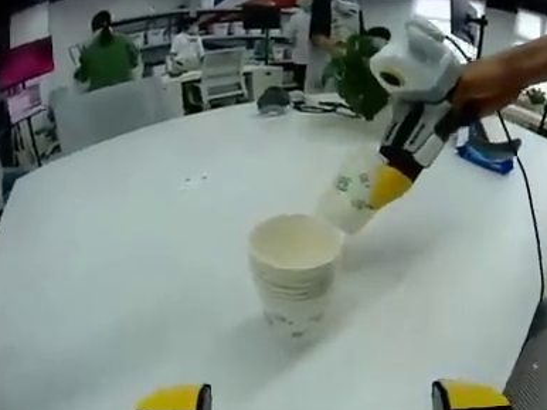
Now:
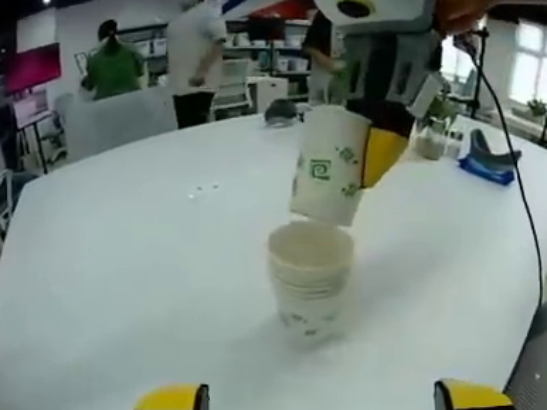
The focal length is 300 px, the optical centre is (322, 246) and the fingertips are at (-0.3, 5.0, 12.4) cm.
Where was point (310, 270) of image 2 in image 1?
[294, 269]
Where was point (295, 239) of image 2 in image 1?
[278, 234]
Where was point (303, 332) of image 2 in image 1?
[290, 334]
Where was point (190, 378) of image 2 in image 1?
[185, 375]
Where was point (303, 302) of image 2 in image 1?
[289, 304]
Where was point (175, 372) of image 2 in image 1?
[166, 367]
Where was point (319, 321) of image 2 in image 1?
[306, 322]
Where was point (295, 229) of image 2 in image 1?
[278, 223]
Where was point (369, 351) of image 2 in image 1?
[360, 349]
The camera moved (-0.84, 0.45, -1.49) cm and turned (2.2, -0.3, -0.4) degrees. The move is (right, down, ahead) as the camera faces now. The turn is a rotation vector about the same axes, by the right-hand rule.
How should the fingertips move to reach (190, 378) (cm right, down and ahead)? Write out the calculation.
Same point in image 1: (185, 375)
Lens distortion: too large to triangulate
Depth ~ 25.5 cm
Right of the camera ~ -13.0 cm
Down from the camera ~ 13.0 cm
Offset = (right, down, depth) - fingertips = (-13.0, 13.0, 25.5) - (-0.3, 5.0, 12.4) = (-12.7, 8.0, 13.1) cm
Would the fingertips close on that exact spot? no
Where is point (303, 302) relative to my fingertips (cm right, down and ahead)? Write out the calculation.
Same point in image 1: (289, 304)
Lens distortion: too large to triangulate
Depth ~ 27.2 cm
Right of the camera = (x - centre x) * depth / focal length = (303 - 322) * 27.2 / 300 = -1.7 cm
Down from the camera = (y - centre y) * depth / focal length = (302 - 246) * 27.2 / 300 = 5.1 cm
Offset = (right, down, depth) - fingertips = (-1.7, 5.1, 27.2) - (-0.3, 5.0, 12.4) = (-1.4, 0.1, 14.8) cm
Would the fingertips close on that exact spot? no
